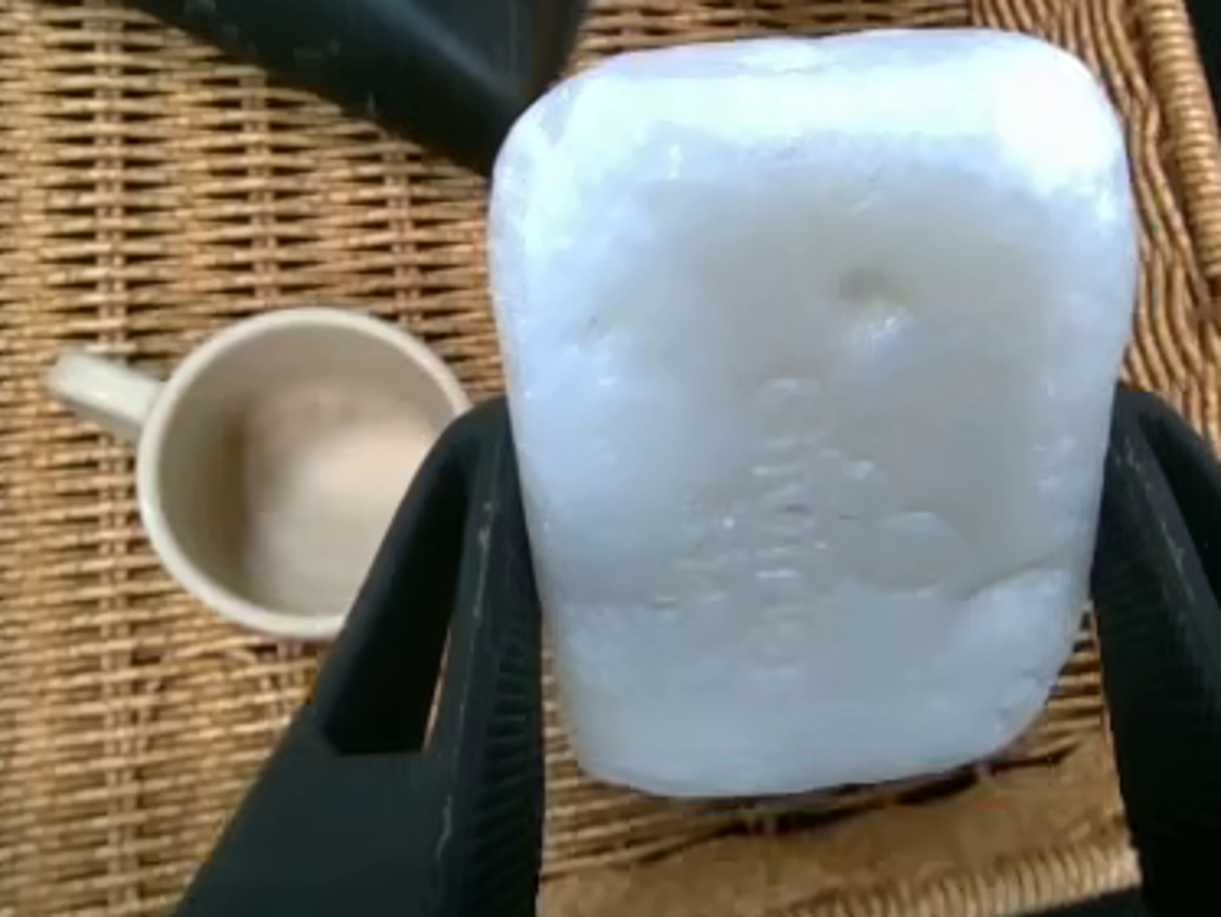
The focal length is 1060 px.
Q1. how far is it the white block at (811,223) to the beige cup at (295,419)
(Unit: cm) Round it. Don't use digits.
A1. Fourteen centimetres

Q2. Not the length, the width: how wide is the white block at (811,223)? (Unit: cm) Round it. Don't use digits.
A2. Five centimetres

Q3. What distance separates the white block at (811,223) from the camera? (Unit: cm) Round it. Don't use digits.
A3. Nine centimetres

